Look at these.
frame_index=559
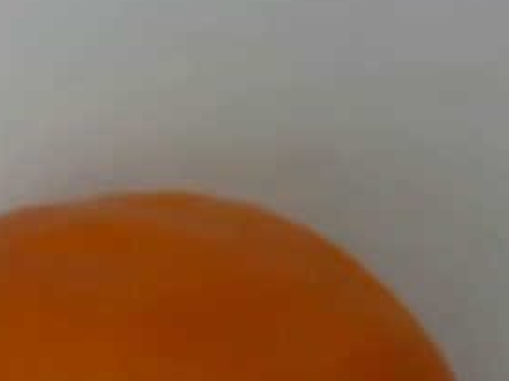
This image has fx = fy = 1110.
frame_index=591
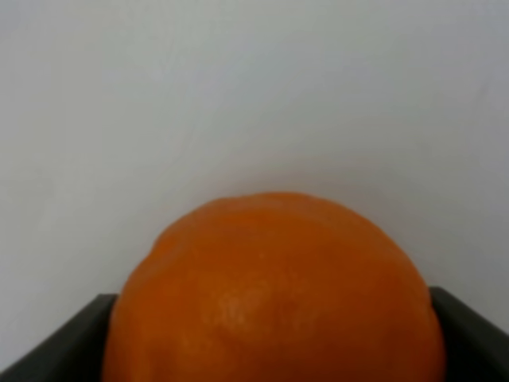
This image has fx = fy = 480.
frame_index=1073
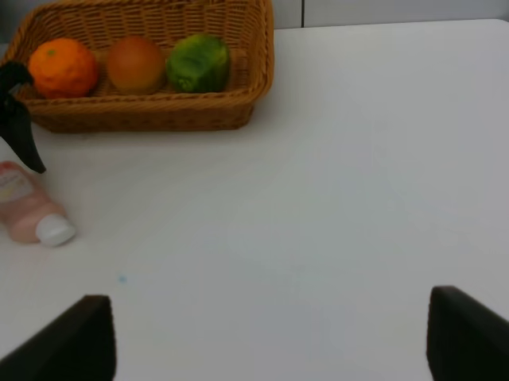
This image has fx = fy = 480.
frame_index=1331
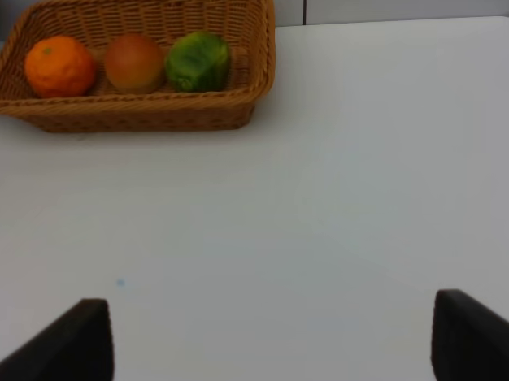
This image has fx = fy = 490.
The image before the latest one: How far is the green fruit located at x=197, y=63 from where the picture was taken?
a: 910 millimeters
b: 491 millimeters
b
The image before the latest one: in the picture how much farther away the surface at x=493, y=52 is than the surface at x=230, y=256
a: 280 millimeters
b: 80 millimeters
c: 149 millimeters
c
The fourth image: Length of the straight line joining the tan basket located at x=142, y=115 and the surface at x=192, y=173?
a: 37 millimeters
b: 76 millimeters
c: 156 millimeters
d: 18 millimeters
b
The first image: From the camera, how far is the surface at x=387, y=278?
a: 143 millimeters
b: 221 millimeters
a
